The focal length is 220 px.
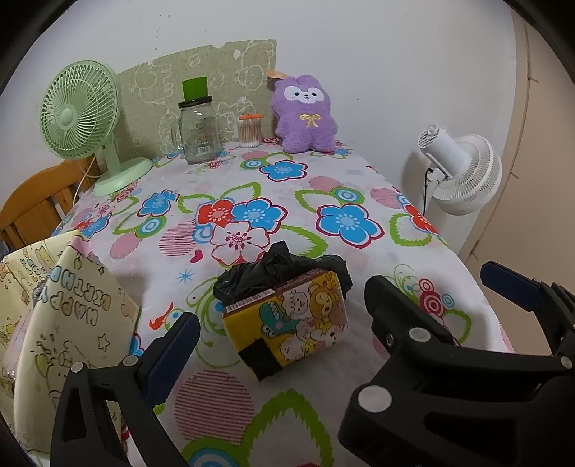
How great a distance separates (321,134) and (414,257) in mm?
327

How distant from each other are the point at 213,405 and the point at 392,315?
0.412 feet

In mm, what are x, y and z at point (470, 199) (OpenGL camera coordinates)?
(484, 140, -435)

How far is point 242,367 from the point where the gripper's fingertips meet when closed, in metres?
0.057

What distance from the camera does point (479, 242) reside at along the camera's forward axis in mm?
861

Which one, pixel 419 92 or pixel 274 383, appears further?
pixel 419 92

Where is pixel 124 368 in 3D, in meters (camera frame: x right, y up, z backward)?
(-0.063, -0.044, -0.057)

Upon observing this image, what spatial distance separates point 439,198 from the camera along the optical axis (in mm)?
535

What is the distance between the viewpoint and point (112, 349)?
0.109 metres

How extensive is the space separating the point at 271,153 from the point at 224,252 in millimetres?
293

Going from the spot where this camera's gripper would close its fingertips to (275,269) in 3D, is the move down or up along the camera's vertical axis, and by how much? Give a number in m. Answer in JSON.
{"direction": "up", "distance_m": 0.022}

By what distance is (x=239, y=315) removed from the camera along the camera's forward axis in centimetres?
11.5

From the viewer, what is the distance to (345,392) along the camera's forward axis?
123 mm

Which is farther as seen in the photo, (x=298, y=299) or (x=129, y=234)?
(x=129, y=234)

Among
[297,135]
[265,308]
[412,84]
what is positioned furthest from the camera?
[412,84]

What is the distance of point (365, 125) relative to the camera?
54.5 cm

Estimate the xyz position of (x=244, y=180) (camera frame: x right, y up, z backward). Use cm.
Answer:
(-7.3, 11.4, -33.8)

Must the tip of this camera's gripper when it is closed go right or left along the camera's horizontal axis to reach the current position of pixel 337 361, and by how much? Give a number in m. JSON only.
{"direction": "right", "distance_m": 0.034}

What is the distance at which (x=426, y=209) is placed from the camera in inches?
23.24

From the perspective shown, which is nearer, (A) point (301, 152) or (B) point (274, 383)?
(B) point (274, 383)

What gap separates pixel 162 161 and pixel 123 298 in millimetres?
448

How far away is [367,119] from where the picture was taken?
0.530 meters

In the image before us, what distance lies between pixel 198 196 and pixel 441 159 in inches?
23.88

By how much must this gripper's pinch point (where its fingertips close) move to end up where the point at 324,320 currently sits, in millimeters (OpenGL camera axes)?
(22, -10, -5)

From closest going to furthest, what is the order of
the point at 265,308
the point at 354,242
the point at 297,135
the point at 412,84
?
the point at 265,308 → the point at 354,242 → the point at 297,135 → the point at 412,84

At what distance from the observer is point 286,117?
1.323 ft

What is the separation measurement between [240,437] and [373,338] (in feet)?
0.392
